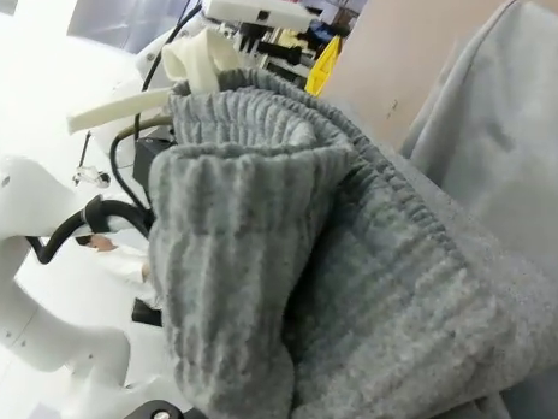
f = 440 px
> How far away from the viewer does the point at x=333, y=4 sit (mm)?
Somewhere near 4270 millimetres.
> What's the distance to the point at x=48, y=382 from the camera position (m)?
Roughly 2.705 metres from the viewpoint.
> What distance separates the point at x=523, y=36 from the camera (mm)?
It's 262 millimetres away.
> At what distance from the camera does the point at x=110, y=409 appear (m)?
It's roughly 0.687 metres from the lens.
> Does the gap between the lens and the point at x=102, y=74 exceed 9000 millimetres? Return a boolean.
False
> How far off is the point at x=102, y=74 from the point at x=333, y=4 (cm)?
Estimated: 245.6 centimetres.
